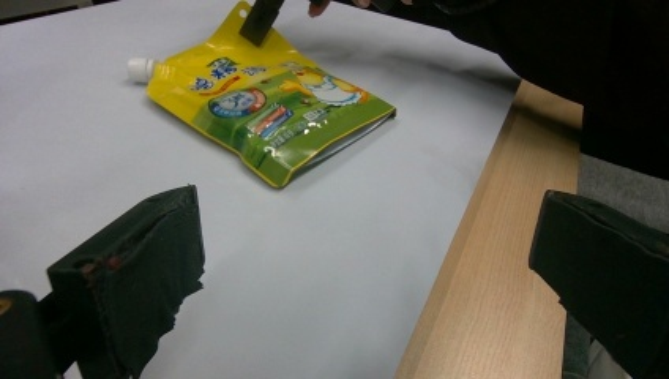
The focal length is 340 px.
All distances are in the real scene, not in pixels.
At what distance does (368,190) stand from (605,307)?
168 millimetres

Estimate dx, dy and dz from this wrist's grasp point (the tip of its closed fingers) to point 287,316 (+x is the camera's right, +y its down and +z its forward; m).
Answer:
(-0.032, 0.053, 0.051)

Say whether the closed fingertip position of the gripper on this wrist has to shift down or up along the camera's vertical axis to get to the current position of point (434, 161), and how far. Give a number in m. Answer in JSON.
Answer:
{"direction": "up", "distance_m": 0.029}

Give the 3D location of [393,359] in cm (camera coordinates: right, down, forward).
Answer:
(2.7, 7.8, 15.7)

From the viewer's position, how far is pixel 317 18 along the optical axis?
46.6 cm

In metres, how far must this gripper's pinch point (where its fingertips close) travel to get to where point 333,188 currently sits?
0.118

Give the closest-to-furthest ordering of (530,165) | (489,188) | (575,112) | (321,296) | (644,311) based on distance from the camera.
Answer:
(644,311), (321,296), (489,188), (530,165), (575,112)

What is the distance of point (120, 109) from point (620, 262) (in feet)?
1.041

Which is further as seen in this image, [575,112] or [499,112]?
[575,112]

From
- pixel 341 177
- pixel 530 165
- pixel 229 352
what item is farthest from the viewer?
pixel 530 165

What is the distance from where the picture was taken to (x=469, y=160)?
0.884 feet

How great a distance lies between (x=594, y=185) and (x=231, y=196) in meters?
1.446

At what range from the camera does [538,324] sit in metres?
0.195

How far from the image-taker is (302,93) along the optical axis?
0.909ft

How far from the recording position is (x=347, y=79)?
0.342m

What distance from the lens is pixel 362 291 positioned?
0.585 ft

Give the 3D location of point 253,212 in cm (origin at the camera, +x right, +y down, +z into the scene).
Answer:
(-4.9, 1.4, 20.8)

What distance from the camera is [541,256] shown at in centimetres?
8.6

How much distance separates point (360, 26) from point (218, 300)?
413 millimetres

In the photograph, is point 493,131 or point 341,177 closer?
point 341,177

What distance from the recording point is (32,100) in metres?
0.272

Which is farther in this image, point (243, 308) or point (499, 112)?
point (499, 112)

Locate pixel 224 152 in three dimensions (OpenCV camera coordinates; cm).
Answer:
(-7.9, -2.7, 24.6)

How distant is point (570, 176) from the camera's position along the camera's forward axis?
0.985ft

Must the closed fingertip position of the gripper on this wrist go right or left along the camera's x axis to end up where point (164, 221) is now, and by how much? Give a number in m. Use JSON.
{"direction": "left", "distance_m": 0.045}

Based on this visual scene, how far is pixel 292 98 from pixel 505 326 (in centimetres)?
21.2

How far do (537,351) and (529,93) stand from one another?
32.2cm
